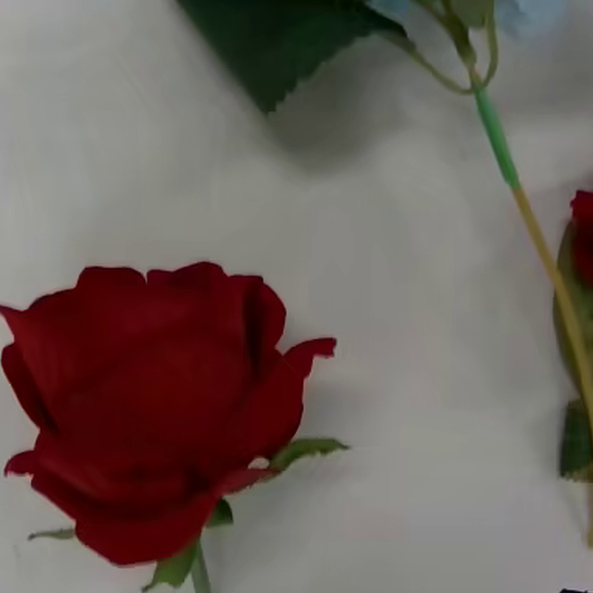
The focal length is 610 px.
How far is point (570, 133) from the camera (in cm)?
23.3
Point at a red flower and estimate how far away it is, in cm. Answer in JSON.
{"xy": [137, 411], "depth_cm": 14.4}
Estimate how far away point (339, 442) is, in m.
0.211
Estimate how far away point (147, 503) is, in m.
0.144
